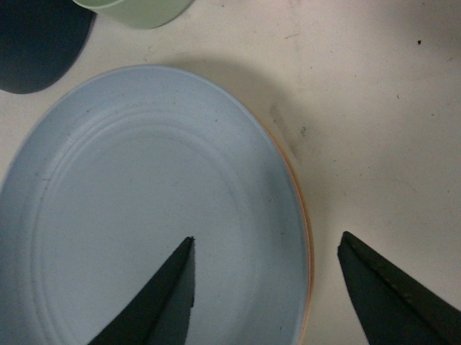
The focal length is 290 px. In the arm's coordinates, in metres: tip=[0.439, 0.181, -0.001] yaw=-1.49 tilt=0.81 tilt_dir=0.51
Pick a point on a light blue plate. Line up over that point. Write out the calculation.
Light blue plate: at (148, 158)
Spot straight below the gripper: (286, 237)
Gap right in the image ≈ -0.103 m
Gap up in the image ≈ 0.054 m
Image right, in the arm's axes = (cos(yaw), sin(yaw)) = (cos(-1.49), sin(-1.49)) = (0.081, -0.997)
Image up, in the arm's axes = (-sin(yaw), cos(yaw)) = (0.997, 0.081)
Move = gap right × image right + gap up × image up = -0.103 × (0.081, -0.997) + 0.054 × (0.997, 0.081) = (0.045, 0.107) m
Goal = tip + move = (0.439, 0.181) + (0.045, 0.107) = (0.484, 0.288) m
Distance to move = √(0.045² + 0.107²) = 0.116 m
Lined up before the move (within 0.02 m)? 0.116 ≥ 0.02, so no
